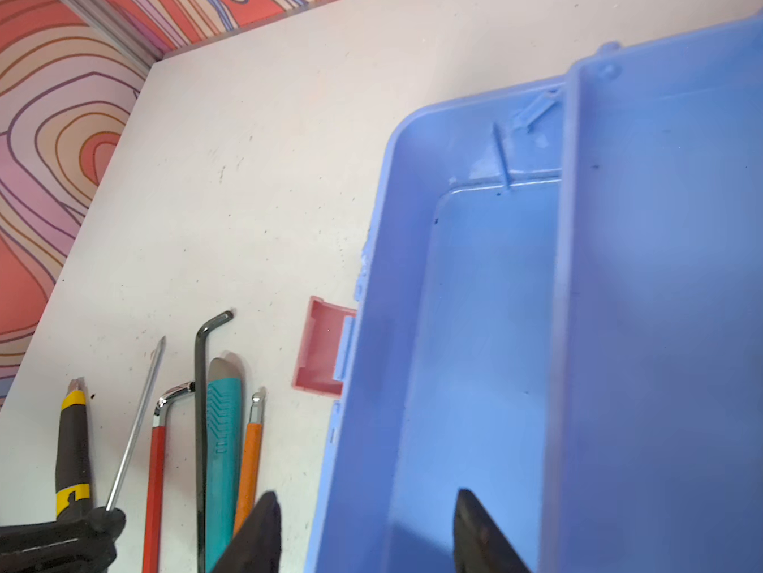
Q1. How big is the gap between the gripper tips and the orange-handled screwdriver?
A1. 8.5 in

